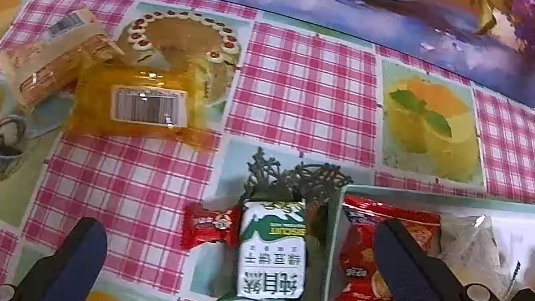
(1) What is the length of the barcode @ column 133, row 103 at its widest or tallest, whichever is longer? Give it in m.
Solution: 0.049
(2) Does a 0.01m opening suffice to grasp the barcode @ column 133, row 103 across its width? (Y/N)
Solution: N.
(3) What is the distance between the camera and the red candy @ column 202, row 225? Give it in m.
Solution: 0.213
(4) Estimate how far from the lens the round cake @ column 165, row 39 is. Give it in m.
Solution: 0.301
